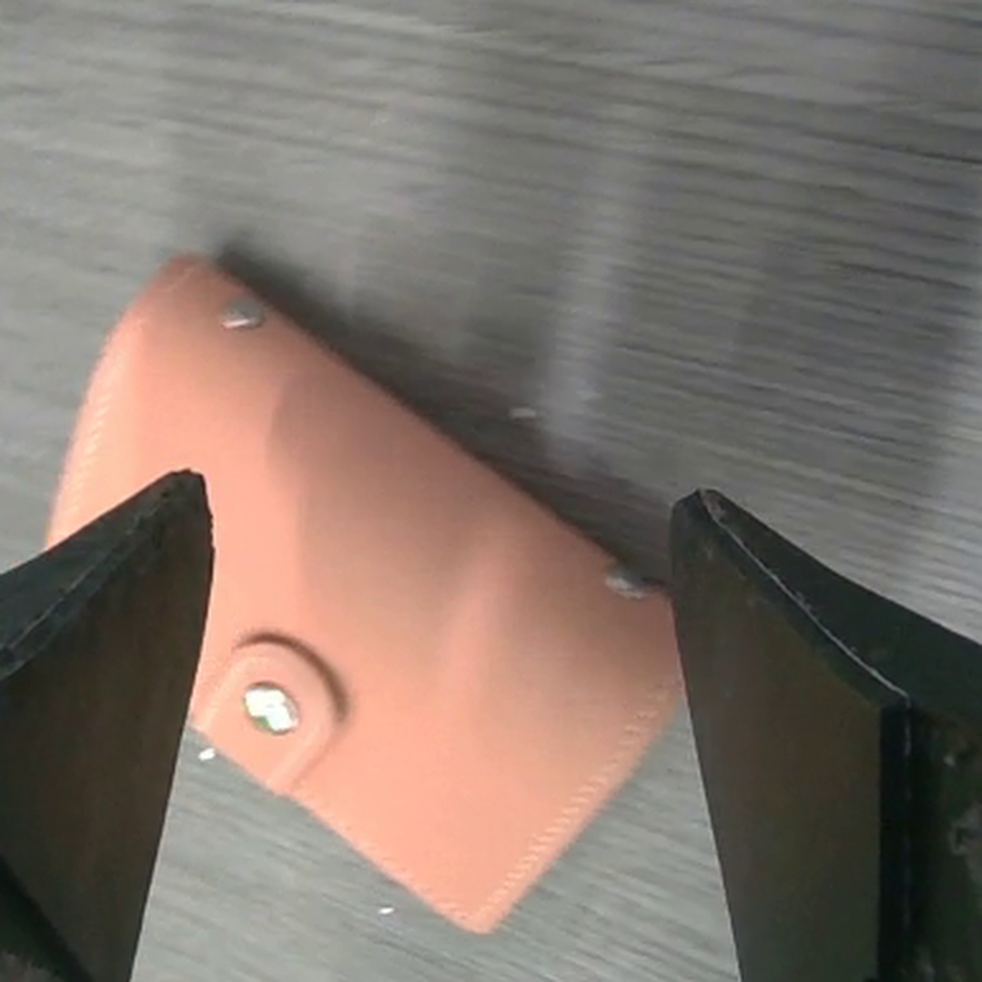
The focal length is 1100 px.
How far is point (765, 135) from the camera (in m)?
0.15
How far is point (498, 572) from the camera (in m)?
0.17
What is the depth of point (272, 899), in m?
0.24
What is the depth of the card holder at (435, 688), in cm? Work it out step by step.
True size ≈ 10.4 cm
Edges: (84, 412), (608, 796)
Size in pixels = √((608 - 84)² + (796 - 412)²) = 650 px
Distance from the camera = focal length × true size / size in pixels = 1100 × 10.4 / 650 = 17.6 cm
